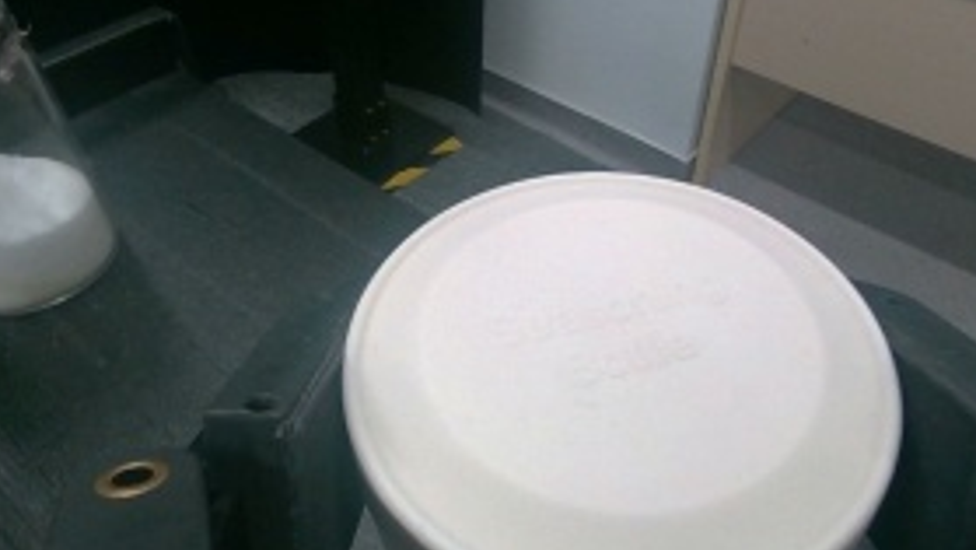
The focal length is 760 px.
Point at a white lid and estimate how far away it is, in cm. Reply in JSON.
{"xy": [620, 380], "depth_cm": 8.2}
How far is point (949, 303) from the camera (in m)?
1.595
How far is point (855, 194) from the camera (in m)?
1.824
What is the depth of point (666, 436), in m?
0.077
